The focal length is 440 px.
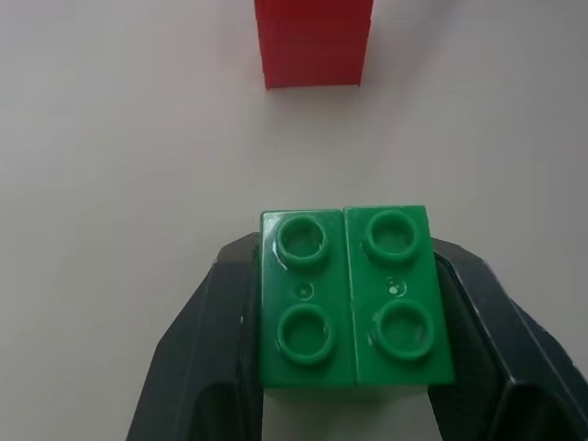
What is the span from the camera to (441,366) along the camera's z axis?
7.1 cm

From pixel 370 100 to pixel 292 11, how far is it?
38 millimetres

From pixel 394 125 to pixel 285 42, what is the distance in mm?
41

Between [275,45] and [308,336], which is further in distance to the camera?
[275,45]

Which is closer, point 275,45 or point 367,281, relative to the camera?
point 367,281

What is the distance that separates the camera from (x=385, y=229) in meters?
0.081

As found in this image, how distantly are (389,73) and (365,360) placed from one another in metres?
0.104

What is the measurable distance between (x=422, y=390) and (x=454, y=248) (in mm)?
27

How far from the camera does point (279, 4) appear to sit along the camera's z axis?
0.385 ft

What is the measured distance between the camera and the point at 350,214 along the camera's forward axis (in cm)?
8.2

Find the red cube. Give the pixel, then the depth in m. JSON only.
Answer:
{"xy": [313, 17], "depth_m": 0.121}

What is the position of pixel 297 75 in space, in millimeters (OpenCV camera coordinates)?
(1, -47, 140)

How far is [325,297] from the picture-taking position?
0.076 meters

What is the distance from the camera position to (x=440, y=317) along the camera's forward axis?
2.91 inches

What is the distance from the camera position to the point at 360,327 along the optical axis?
7.4cm

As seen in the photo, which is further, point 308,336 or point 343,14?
point 343,14

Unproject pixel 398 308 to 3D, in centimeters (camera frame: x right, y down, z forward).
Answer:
(1.7, 1.5, 7.3)

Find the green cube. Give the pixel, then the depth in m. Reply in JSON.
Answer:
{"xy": [353, 294], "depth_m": 0.076}

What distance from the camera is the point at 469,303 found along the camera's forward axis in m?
0.070
